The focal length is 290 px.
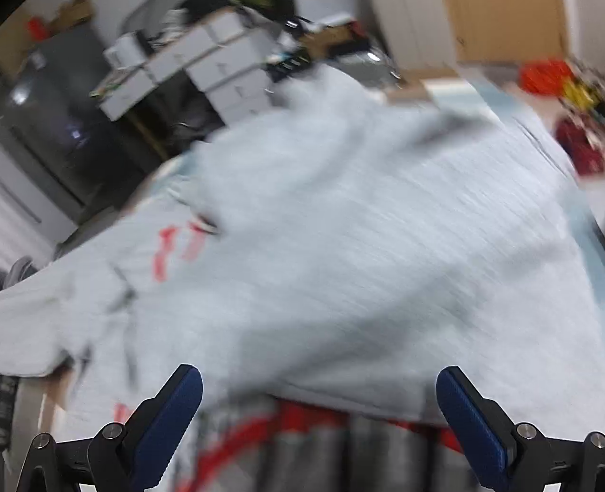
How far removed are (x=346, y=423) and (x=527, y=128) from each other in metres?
0.253

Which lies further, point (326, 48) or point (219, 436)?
point (326, 48)

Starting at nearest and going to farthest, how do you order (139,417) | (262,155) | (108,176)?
(139,417) < (262,155) < (108,176)

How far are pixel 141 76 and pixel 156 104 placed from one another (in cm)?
57.6

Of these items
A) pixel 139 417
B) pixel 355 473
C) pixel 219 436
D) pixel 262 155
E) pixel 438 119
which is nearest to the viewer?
pixel 139 417

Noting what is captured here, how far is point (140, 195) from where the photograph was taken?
1.508 feet

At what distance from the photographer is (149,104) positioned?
1.564 metres

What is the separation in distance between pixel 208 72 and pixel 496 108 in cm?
125.1

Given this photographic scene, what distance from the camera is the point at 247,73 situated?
1.117 meters

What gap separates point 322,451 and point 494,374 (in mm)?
92

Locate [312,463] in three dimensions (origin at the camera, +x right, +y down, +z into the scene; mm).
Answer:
(3, 105, 114)

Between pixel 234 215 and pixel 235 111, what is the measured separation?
1292mm

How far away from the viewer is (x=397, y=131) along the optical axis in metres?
0.169

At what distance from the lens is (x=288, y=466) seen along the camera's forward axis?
116mm

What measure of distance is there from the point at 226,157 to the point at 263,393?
0.175 m

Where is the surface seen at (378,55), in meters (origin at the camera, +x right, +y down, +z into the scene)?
(0.239, -0.657, 0.819)

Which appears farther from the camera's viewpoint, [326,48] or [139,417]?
[326,48]

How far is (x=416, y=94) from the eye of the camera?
1.084 feet

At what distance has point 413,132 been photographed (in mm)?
167

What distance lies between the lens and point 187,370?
0.095 metres

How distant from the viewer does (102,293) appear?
0.902ft

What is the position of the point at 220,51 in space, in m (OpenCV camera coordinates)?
(-0.365, -0.855, 1.034)

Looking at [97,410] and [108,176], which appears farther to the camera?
[108,176]
